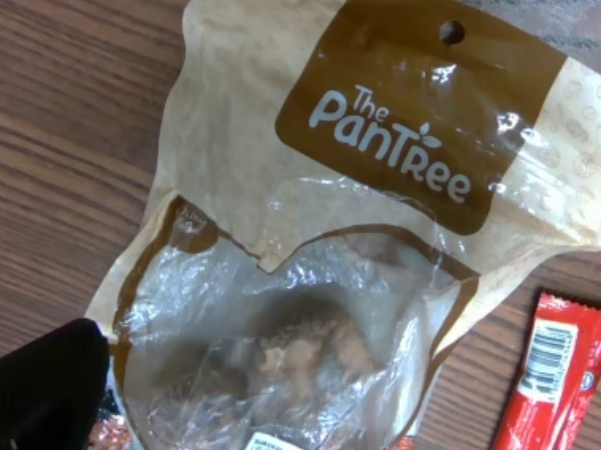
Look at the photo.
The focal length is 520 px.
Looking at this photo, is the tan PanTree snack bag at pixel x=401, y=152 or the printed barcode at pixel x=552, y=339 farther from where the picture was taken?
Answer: I'd go with the printed barcode.
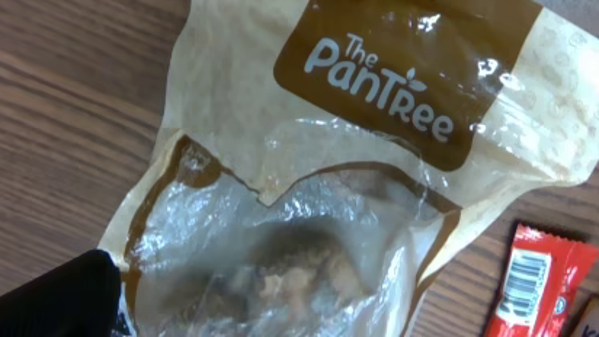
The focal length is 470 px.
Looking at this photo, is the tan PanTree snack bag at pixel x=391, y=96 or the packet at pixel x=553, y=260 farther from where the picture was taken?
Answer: I'd go with the packet.
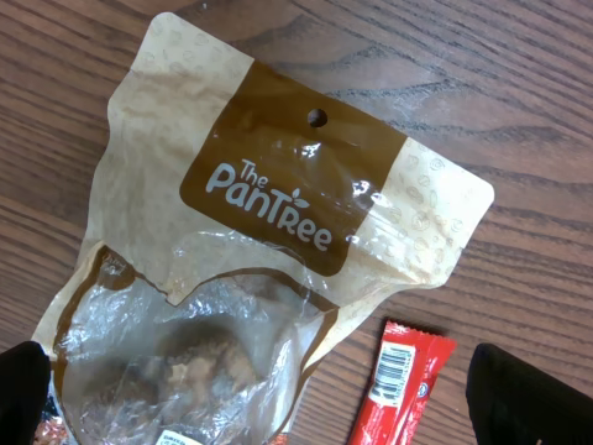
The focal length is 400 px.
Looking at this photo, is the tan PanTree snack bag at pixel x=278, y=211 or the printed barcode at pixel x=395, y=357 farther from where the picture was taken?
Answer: I'd go with the printed barcode.
